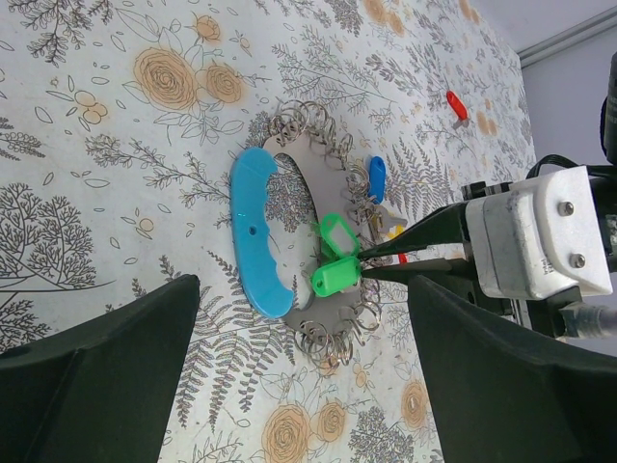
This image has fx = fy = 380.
How far does pixel (175, 420) lie from the point of view of this shot?
roughly 19.8 cm

Am I right that pixel (221, 97) is closer to the camera than pixel (33, 222), or not? True or false?
false

I'd like the distance from the camera to pixel (303, 87).
roughly 31.0 cm

how far away is pixel (170, 177) from the camera in this shot
roughly 21.9 cm

What is the distance between pixel (175, 420) and pixel (303, 87), measured point to point?
roughly 25.6 cm

Depth estimate for pixel (118, 432), please.
roughly 8.9 cm

